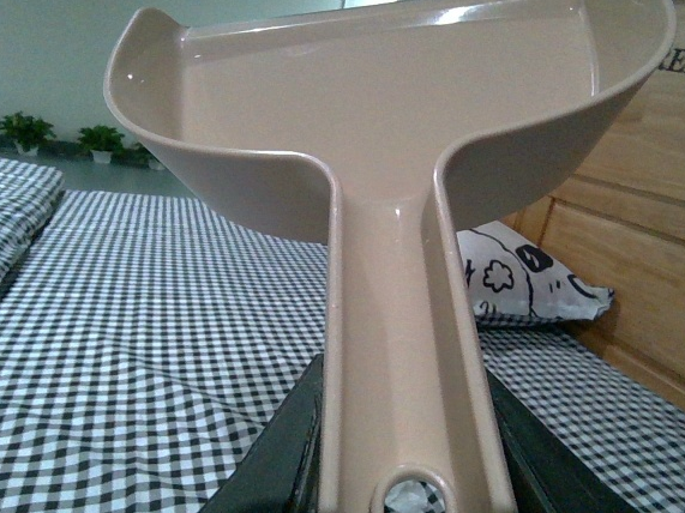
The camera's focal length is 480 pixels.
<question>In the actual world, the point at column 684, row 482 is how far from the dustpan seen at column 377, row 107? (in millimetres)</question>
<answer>Roughly 629 millimetres.</answer>
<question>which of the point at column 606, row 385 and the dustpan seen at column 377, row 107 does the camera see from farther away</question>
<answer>The point at column 606, row 385.</answer>
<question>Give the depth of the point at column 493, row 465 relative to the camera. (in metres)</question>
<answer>Roughly 0.069 metres.</answer>
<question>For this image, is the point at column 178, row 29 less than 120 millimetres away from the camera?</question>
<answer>No.</answer>
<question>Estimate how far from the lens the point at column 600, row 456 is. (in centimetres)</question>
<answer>Roughly 58.9 centimetres.</answer>
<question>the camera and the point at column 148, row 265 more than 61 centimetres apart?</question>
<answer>Yes.</answer>
